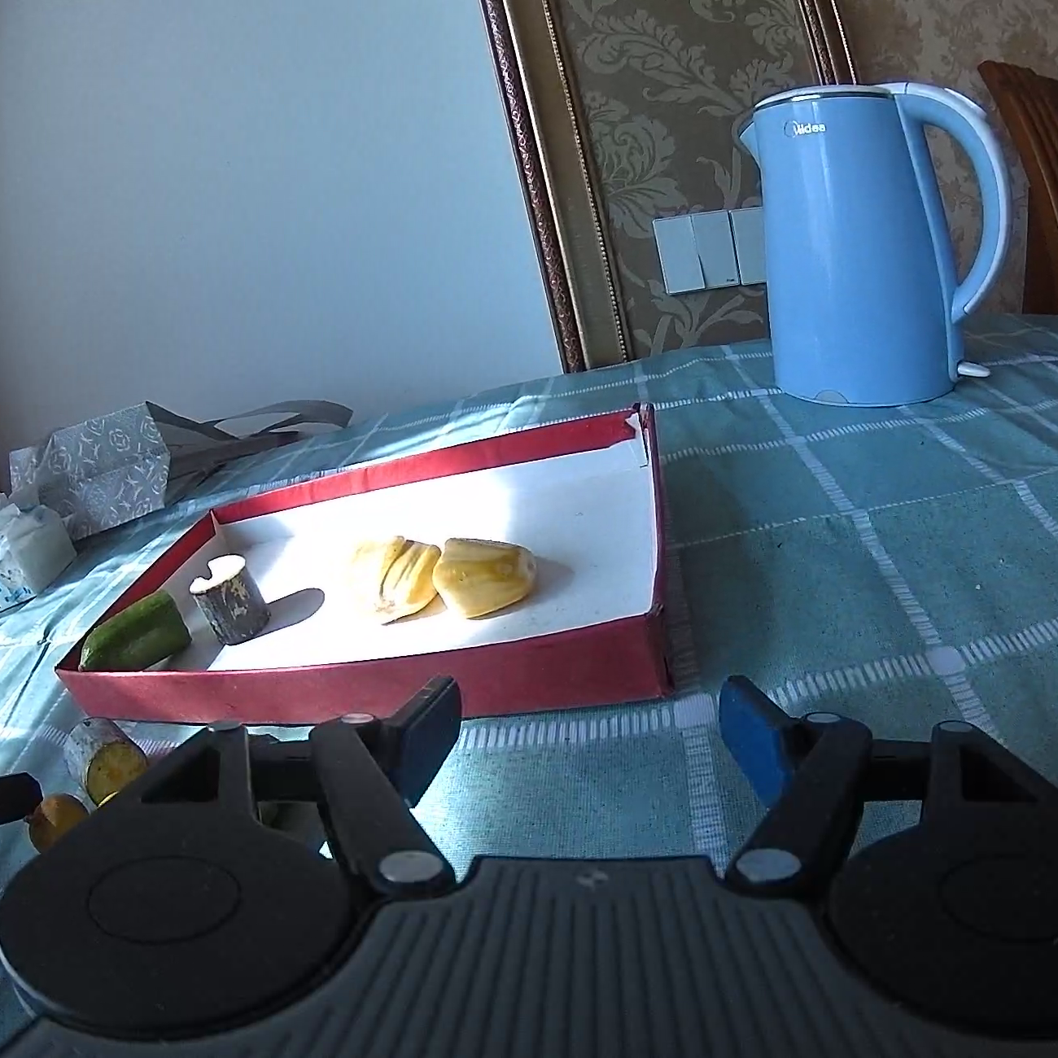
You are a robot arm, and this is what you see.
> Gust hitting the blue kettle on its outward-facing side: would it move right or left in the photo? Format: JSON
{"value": "left"}
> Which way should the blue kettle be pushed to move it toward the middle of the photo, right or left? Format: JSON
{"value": "left"}
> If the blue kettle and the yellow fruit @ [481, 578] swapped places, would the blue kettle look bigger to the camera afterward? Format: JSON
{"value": "yes"}
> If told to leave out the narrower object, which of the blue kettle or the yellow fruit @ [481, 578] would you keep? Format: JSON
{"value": "the blue kettle"}
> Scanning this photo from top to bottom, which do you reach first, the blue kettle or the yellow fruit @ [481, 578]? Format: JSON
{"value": "the blue kettle"}
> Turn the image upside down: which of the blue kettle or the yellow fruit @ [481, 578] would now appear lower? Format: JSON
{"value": "the blue kettle"}
